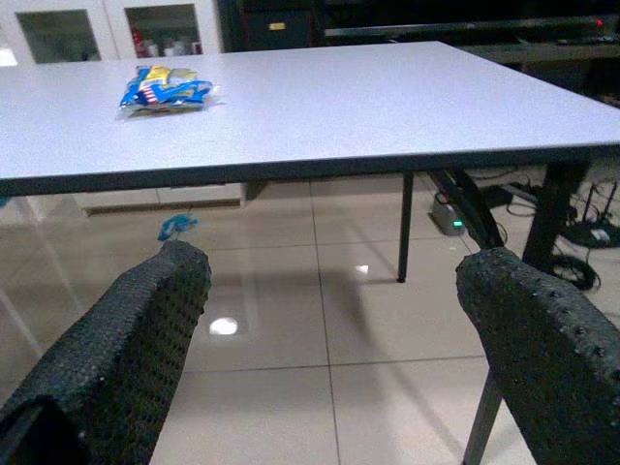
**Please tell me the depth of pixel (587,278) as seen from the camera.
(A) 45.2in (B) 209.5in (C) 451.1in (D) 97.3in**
A

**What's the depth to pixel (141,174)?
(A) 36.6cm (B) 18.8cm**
A

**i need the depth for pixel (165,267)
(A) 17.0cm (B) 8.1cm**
B

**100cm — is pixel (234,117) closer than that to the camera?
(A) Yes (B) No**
A

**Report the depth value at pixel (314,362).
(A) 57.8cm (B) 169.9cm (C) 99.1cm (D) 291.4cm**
C

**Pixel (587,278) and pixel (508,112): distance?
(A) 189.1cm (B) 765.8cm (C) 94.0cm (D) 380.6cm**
C

